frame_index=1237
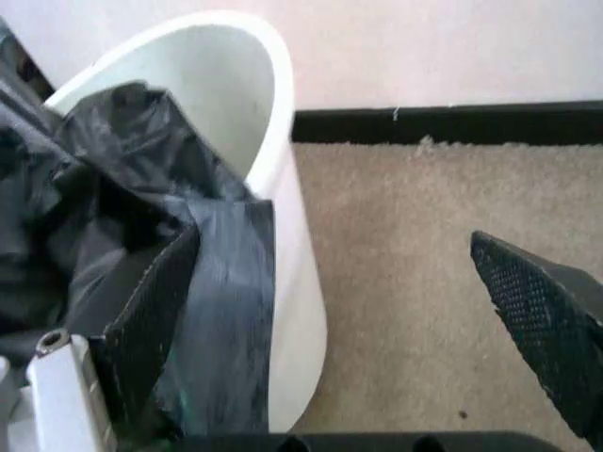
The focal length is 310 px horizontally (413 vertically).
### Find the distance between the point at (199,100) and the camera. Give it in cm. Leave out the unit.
32.2

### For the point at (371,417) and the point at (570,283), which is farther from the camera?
point at (371,417)

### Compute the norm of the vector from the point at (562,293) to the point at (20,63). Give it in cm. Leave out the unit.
103.0

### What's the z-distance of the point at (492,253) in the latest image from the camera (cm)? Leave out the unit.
10.6

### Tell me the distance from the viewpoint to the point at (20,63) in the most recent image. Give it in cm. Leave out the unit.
72.6

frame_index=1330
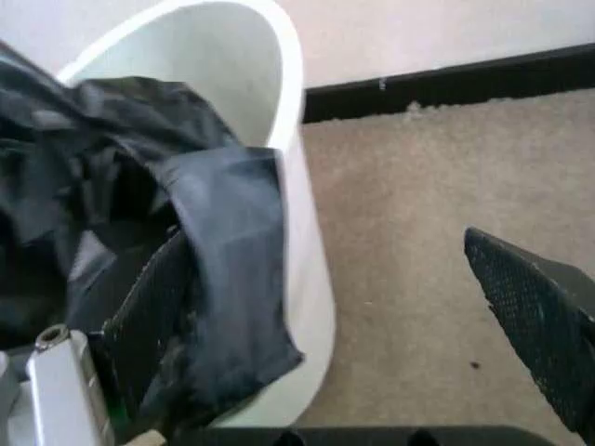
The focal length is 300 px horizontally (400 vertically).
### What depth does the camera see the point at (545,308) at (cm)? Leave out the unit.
8.0

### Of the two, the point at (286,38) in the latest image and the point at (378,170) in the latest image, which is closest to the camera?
point at (286,38) in the latest image

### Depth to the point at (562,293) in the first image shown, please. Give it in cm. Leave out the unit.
7.7

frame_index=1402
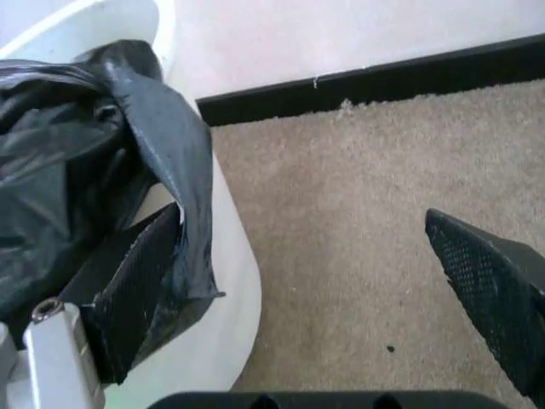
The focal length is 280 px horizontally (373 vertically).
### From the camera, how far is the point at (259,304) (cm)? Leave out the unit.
36.0

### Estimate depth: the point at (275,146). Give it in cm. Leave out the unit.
50.1

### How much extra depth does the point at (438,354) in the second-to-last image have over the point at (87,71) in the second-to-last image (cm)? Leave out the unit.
6.0

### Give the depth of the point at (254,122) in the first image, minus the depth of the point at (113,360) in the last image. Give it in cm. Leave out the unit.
23.5

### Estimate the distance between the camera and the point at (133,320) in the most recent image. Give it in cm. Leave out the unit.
8.1

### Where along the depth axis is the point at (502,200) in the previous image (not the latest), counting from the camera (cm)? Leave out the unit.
39.1

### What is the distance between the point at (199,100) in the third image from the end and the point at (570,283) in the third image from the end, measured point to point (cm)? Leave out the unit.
32.1

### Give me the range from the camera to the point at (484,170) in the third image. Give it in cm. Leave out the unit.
35.9

